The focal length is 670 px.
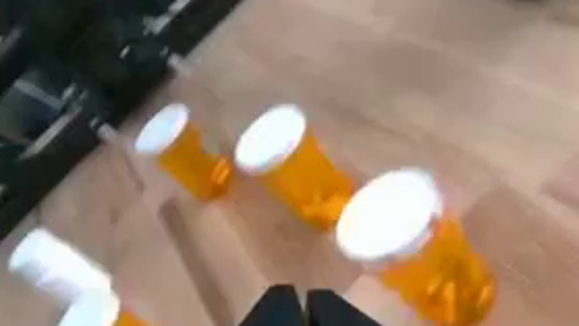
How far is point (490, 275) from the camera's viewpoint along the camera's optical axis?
0.306m

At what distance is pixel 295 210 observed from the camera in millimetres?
433

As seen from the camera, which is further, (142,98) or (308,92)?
(142,98)

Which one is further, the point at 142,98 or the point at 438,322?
the point at 142,98

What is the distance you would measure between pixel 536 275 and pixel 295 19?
0.387 meters

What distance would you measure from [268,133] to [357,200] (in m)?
0.101

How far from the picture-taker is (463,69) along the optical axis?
42.3 centimetres

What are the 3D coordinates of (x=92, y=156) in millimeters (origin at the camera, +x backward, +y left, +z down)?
(-726, 215, -7)

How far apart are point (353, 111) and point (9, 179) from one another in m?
0.436

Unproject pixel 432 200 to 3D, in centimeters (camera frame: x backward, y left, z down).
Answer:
(-26.9, -5.6, 1.5)

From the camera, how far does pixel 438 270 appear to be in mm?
278

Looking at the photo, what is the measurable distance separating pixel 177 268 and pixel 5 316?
23.3 cm

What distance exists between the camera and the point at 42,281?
1.578 ft

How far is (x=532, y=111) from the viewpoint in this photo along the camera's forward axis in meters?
0.364

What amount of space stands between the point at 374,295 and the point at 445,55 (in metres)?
0.178

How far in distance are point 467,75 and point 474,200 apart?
100 mm

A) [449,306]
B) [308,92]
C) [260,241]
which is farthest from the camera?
[308,92]

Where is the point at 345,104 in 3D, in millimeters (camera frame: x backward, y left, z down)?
(-478, -38, -40)

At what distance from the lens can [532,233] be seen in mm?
312

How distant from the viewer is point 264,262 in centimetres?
41.9

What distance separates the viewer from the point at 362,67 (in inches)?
19.59

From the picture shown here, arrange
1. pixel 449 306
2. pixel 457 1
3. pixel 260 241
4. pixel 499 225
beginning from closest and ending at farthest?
pixel 449 306 < pixel 499 225 < pixel 260 241 < pixel 457 1

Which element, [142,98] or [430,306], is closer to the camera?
[430,306]
